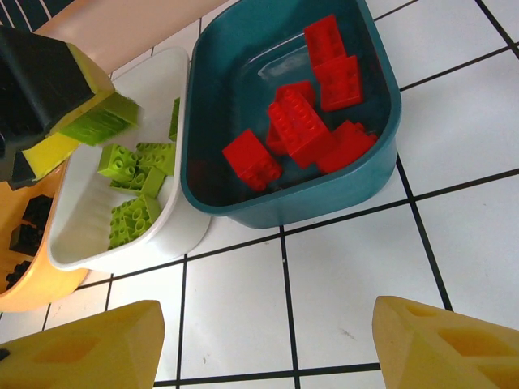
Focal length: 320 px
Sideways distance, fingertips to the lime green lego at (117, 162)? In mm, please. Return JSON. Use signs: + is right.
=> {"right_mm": -152}
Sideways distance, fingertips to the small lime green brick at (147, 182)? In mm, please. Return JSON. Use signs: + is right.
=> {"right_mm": -122}
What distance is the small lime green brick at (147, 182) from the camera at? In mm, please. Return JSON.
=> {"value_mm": 338}
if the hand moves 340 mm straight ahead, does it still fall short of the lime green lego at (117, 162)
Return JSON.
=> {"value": false}
